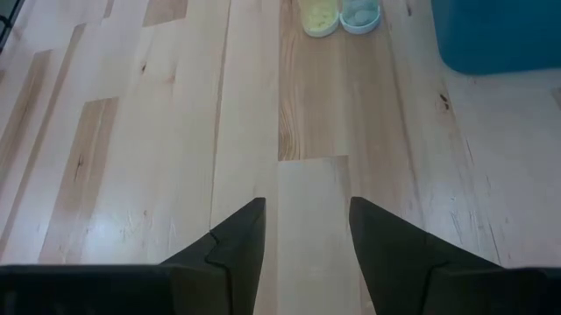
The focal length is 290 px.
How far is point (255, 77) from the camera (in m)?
0.211
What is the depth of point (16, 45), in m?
0.310
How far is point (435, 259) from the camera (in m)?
0.062
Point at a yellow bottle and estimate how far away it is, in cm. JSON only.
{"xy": [320, 16], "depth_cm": 21.5}
